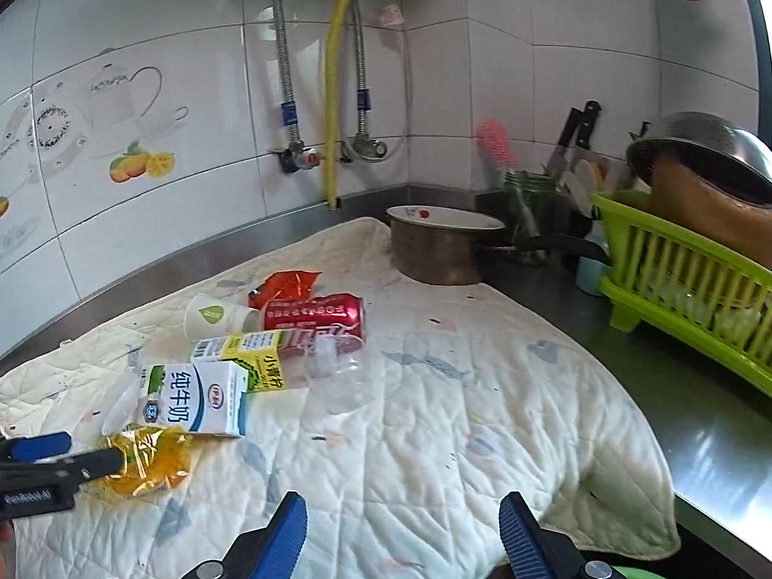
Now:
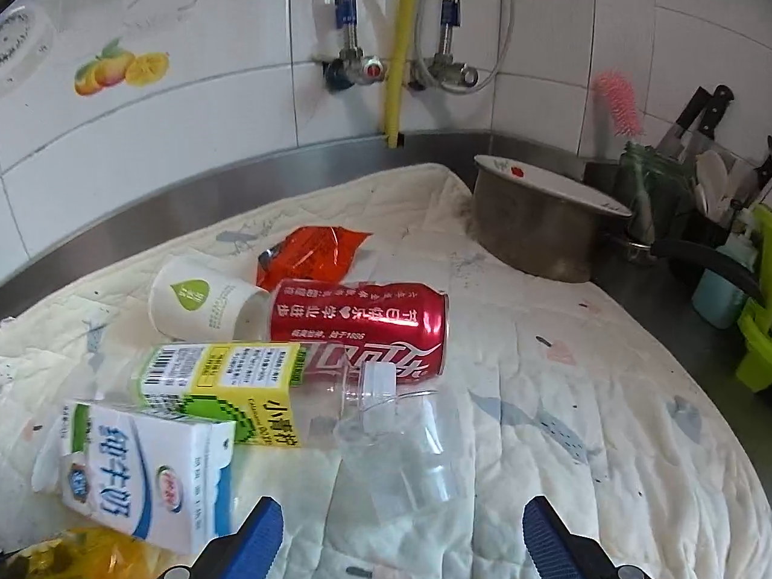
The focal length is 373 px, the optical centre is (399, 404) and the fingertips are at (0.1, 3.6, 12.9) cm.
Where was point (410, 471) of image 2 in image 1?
[347, 391]
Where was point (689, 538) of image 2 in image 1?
[533, 408]
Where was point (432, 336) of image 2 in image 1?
[353, 319]
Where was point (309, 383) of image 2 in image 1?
[287, 354]
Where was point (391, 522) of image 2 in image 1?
[336, 415]
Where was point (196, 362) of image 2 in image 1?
[223, 343]
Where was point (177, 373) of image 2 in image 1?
[213, 349]
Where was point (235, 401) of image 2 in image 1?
[248, 359]
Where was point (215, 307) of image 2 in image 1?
[228, 320]
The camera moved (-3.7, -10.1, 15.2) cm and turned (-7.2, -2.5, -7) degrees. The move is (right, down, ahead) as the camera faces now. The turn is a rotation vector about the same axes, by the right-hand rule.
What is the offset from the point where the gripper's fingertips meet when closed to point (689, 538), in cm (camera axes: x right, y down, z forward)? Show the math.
In image 1: (533, 408)
Lens distortion: too large to triangulate
Depth by eye ≈ 16.1 cm
Right of the camera ≈ 17.2 cm
Down from the camera ≈ 8.0 cm
From the fingertips = (right, down, depth) - fingertips = (17.2, 8.0, 16.1) - (0.1, 3.6, 12.9) = (17.1, 4.4, 3.2) cm
Between the fingers? no
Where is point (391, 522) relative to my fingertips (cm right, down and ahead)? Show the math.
In image 1: (336, 415)
Lens distortion: small
Without the rotation = (336, 415) rotated by (7.2, 2.5, 7) degrees = (354, 361)
Shift in y = 361 - 522 = -161 px
Pixels from centre = 361 - 404 = -43 px
Depth = (focal length × move down - pixels from centre × move ahead) / shift = (373 × (-10.1) - (-43) × 15.2) / (-161) = (-3767.3 - (-653.6)) / (-161) = -3113.7 / (-161) = 19.3 cm
Right of the camera ≈ -0.5 cm
Down from the camera ≈ 6.4 cm
From the fingertips = (right, down, depth) - fingertips = (-0.5, 6.4, 19.3) - (0.1, 3.6, 12.9) = (-0.6, 2.8, 6.4) cm
Between the fingers? no
